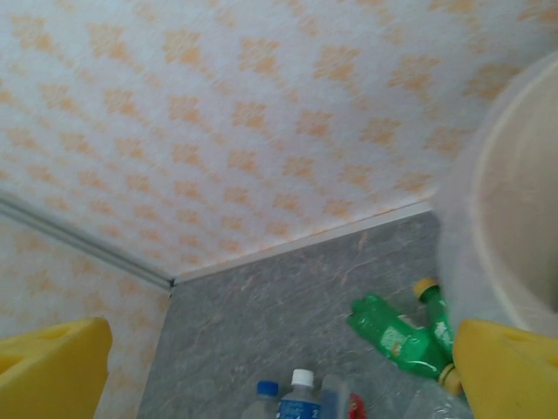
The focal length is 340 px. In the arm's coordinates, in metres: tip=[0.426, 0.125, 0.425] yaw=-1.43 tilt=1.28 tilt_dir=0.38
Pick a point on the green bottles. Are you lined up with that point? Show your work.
Green bottles: at (397, 336)
Where the gripper would land, going straight down: below the picture
Offset right in the picture ≈ -0.089 m
Offset up in the picture ≈ 0.129 m
Picture right, in the arm's axes = (cos(yaw), sin(yaw)) = (cos(-1.43), sin(-1.43)) = (0.140, -0.990)
Picture up, in the arm's axes = (-sin(yaw), cos(yaw)) = (0.990, 0.140)
Move = offset right * picture right + offset up * picture up = -0.089 * (0.140, -0.990) + 0.129 * (0.990, 0.140) = (0.115, 0.106) m
Goal = tip + move = (0.426, 0.125) + (0.115, 0.106) = (0.541, 0.231) m
Distance to move = sqrt(0.115^2 + 0.106^2) = 0.156 m
Lined up (within 0.02 m)? 0.156 >= 0.02, so no
